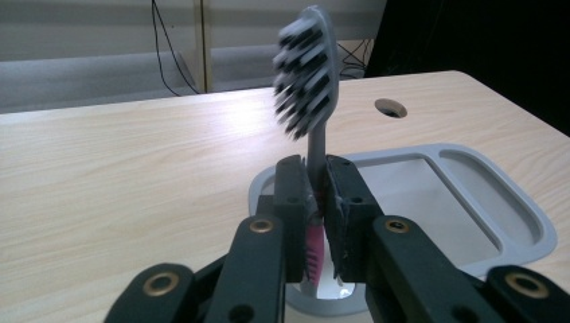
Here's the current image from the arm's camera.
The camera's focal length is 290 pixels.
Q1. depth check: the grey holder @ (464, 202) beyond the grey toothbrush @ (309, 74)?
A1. yes

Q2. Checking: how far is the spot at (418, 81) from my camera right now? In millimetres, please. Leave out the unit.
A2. 508

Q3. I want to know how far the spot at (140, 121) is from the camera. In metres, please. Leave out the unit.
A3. 0.332

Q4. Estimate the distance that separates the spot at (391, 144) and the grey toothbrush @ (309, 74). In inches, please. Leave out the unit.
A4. 12.1

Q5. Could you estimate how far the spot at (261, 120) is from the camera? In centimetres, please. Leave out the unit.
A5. 36.5

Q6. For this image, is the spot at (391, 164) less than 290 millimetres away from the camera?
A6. yes

